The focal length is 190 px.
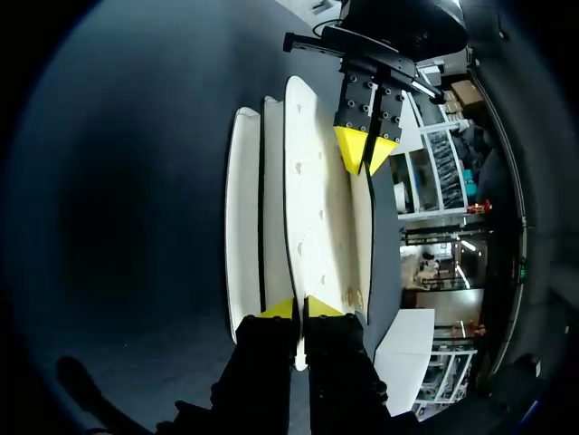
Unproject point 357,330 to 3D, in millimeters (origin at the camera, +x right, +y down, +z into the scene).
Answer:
(26, 47, 74)

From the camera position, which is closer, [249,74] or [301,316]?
[301,316]

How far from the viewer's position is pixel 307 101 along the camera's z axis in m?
0.126

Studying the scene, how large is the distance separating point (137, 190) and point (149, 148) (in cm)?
3.0

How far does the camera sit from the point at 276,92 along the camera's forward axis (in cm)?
18.9

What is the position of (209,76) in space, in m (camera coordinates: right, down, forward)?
(-0.082, -0.134, 0.120)

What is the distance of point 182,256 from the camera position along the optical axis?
10.5 centimetres

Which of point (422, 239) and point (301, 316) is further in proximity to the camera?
point (422, 239)

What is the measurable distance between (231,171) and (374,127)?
0.122 metres

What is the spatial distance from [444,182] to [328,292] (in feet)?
8.420

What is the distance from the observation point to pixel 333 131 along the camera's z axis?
160 mm

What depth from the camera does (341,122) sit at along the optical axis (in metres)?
0.125

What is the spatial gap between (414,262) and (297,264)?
378.1 cm

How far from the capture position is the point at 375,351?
0.380 meters

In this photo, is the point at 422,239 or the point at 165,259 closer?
the point at 165,259

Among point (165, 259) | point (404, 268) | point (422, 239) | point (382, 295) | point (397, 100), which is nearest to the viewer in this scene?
point (165, 259)

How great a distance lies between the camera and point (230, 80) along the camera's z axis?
0.453 ft

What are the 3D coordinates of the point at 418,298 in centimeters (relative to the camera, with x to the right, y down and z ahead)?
(226.2, 139.4, 296.5)

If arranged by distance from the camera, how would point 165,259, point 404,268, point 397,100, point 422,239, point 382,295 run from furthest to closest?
point 404,268 → point 422,239 → point 382,295 → point 397,100 → point 165,259

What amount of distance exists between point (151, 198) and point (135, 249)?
0.108ft

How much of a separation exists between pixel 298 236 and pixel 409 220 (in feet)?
8.105

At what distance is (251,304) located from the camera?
0.132m

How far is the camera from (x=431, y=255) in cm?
293.5
